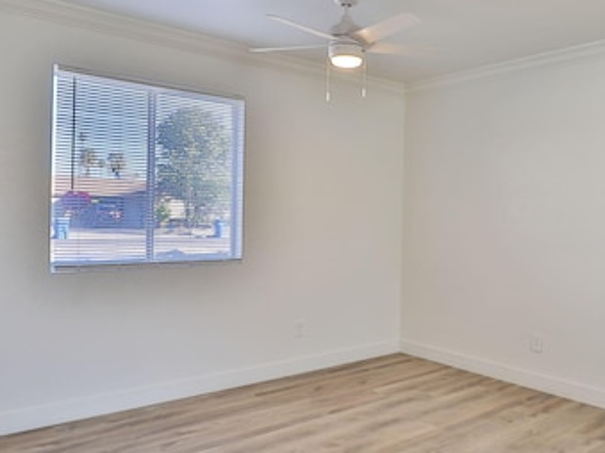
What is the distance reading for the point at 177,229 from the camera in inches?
158

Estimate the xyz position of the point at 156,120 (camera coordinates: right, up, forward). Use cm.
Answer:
(-92, 69, 389)

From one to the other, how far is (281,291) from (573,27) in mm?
2942

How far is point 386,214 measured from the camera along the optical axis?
5.27 meters

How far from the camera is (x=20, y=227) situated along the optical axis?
3718 millimetres

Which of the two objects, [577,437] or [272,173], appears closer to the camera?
[577,437]

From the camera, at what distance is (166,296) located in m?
4.20

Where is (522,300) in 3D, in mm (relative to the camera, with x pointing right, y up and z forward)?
(1755, -595, 4245)

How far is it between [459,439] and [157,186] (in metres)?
2.50

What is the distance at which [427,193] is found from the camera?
201 inches

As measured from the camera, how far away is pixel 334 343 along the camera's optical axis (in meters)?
4.99

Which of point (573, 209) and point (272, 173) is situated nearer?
point (573, 209)

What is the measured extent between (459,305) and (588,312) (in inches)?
48.9

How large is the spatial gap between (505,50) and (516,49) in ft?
0.29

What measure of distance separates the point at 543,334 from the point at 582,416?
72cm

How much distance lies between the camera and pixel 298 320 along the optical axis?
15.6 feet

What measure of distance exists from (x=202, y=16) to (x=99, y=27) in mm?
667

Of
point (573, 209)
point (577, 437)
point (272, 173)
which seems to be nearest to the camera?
point (577, 437)

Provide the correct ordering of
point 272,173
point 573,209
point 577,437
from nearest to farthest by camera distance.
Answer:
point 577,437
point 573,209
point 272,173

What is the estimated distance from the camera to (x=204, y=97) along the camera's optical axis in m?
4.07

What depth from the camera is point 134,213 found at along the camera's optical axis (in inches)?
151

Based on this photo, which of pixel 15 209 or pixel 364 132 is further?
pixel 364 132

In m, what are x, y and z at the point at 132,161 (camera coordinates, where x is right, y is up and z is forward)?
(-1.04, 0.42, 3.82)
